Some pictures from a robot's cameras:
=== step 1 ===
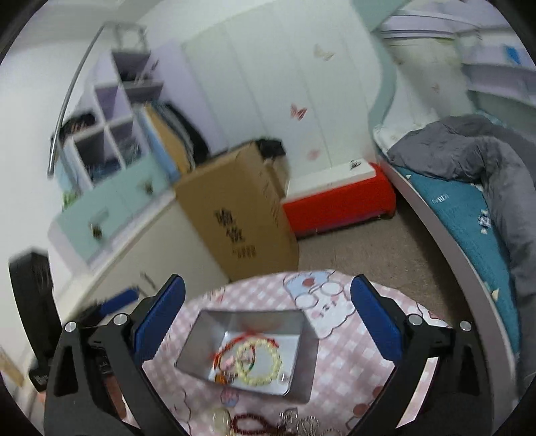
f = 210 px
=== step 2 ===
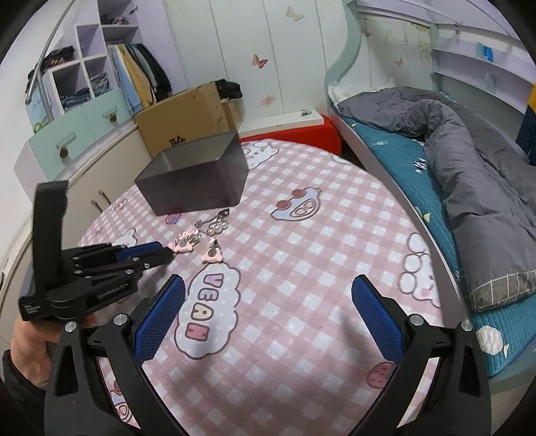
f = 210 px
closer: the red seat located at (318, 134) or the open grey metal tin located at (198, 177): the open grey metal tin
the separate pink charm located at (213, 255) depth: 0.2 m
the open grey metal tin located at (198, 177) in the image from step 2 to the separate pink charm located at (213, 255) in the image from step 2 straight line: 0.1 m
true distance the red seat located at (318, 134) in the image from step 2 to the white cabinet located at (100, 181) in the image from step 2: 1.4 m
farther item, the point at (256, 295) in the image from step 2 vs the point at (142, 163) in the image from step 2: the point at (142, 163) in the image from step 2
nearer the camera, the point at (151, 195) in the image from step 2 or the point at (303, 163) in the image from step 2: the point at (151, 195) in the image from step 2
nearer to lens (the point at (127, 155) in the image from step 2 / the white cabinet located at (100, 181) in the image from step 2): the white cabinet located at (100, 181) in the image from step 2
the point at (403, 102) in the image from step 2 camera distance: 0.9 m
